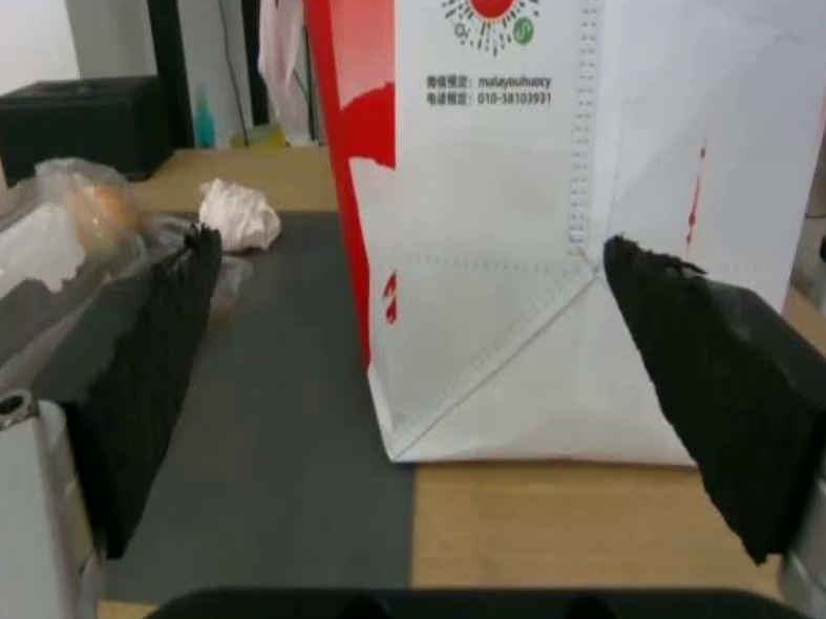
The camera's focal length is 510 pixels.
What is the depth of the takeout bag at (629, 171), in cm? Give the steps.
Real span ≈ 24.8 cm
Edge pixels: (335, 171), (813, 171)
Span in the image = 813 - 335 = 478 px
Distance from the camera = focal length * real span / span in the image = 510 * 24.8 / 478 = 26.5 cm
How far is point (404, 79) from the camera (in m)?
0.256
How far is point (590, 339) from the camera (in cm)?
26.6
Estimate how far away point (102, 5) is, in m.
0.892
